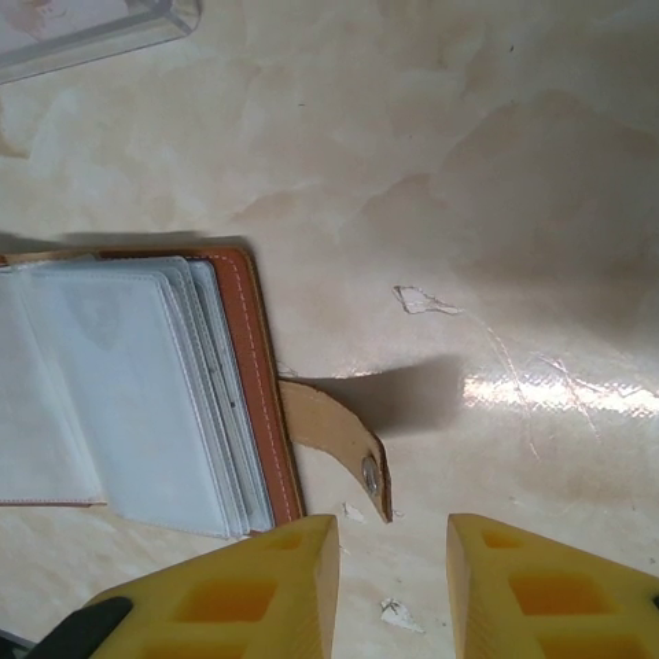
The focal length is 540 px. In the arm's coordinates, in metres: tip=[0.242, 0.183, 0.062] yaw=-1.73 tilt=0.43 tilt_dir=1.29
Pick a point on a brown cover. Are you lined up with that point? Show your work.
Brown cover: pixel (232, 264)
Where the gripper would land: (480, 396)
Error right in the image ≈ -0.070 m
Error up in the image ≈ 0.029 m
Image right, in the arm's axes = (cos(yaw), sin(yaw)) = (cos(-1.73), sin(-1.73)) = (-0.159, -0.987)
Image up, in the arm's axes = (-sin(yaw), cos(yaw)) = (0.987, -0.159)
Move = error right * image right + error up * image up = -0.070 * (-0.159, -0.987) + 0.029 * (0.987, -0.159) = (0.040, 0.064) m
Target = tip + move = (0.242, 0.183) + (0.040, 0.064) = (0.282, 0.247) m
Length of the move = sqrt(0.040^2 + 0.064^2) = 0.075 m
Lined up (within 0.02 m)? 0.075 >= 0.02, so no
